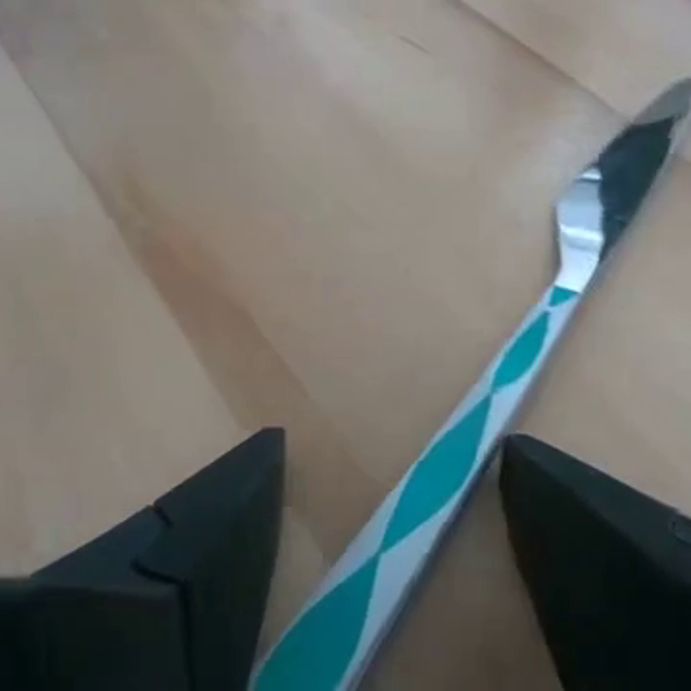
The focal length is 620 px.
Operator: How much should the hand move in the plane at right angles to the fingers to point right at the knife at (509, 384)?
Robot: Move 1.9 cm right and 1.0 cm up to align with the knife at (509, 384).
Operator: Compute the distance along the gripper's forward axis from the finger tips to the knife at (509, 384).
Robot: About 0.7 cm.
